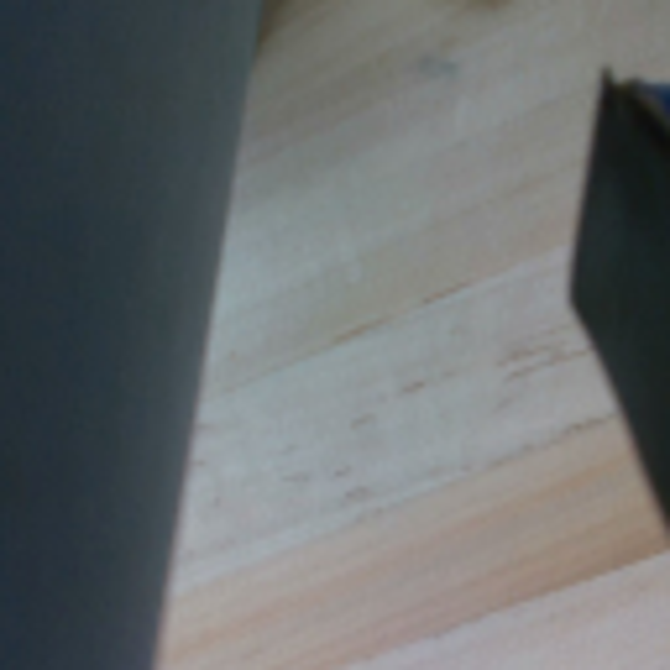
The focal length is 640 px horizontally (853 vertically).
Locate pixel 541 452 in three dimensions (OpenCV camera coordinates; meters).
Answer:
(0.043, 0.019, 0.135)

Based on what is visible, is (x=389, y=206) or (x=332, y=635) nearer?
(x=389, y=206)

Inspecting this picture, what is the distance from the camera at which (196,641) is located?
0.515 feet

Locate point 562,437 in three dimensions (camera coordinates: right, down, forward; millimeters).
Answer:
(47, 16, 134)

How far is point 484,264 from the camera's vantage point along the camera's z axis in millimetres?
118

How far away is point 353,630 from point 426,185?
8.6cm

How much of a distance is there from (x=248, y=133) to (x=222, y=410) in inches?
1.73

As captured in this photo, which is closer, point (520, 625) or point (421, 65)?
point (421, 65)

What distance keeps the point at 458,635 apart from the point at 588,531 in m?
0.037

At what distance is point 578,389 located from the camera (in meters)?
0.129

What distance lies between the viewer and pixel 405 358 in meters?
0.126

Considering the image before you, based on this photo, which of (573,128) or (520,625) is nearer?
(573,128)

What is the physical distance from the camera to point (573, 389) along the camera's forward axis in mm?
129

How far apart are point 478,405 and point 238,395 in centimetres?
4.8

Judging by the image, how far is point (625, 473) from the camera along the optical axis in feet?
0.453

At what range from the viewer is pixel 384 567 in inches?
5.84

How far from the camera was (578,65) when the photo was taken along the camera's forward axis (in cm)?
10.5
